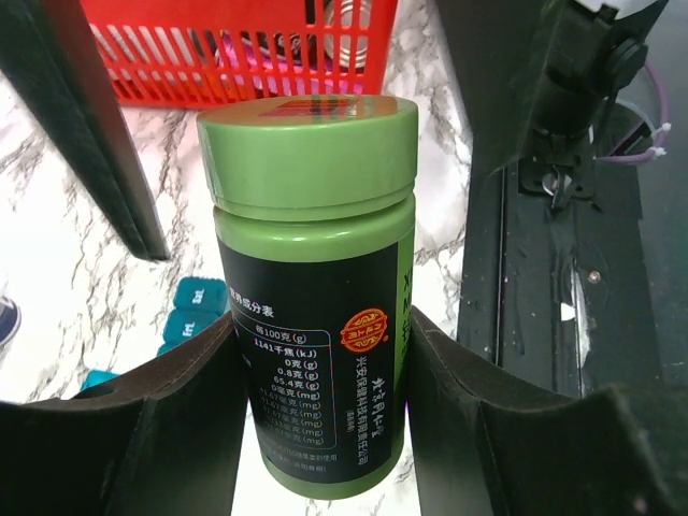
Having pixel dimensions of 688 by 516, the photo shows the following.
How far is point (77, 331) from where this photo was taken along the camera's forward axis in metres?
0.35

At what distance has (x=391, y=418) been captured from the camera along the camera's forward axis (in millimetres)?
117

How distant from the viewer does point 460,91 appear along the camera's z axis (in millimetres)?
107

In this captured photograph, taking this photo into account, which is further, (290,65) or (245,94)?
(245,94)

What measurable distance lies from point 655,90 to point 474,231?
0.965 ft

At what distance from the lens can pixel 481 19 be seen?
3.69 inches

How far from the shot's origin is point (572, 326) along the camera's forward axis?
1.137 ft

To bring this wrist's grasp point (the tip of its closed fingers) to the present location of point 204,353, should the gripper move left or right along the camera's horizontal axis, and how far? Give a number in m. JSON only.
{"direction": "left", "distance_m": 0.027}

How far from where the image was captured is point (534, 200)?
16.07 inches

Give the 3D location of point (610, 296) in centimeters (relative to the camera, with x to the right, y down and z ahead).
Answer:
(22.4, 2.8, 35.5)

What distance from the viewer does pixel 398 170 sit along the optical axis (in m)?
0.09

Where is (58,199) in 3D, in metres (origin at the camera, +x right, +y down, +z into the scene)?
(-0.290, -0.064, 0.420)

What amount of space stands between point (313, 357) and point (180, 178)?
384 millimetres

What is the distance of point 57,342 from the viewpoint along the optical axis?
0.35 meters

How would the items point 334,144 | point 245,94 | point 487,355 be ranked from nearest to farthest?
point 334,144 < point 487,355 < point 245,94

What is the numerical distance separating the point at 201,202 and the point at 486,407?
39.7cm

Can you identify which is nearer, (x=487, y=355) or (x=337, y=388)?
(x=337, y=388)

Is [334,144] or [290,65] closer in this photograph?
[334,144]

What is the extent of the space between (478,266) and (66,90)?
1.166ft

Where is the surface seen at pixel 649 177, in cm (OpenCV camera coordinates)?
(30.1, -8.5, 41.3)

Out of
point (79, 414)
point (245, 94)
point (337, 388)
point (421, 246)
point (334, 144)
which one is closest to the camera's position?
point (79, 414)

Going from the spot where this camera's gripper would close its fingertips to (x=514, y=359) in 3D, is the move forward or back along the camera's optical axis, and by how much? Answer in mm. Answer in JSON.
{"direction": "forward", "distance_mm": 187}

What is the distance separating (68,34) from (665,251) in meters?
0.45

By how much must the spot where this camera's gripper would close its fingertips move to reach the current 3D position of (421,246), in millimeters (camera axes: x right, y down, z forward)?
(75, -34, 236)

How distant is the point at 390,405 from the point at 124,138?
91 millimetres

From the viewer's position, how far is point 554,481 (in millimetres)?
47

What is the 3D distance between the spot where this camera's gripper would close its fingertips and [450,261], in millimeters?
250
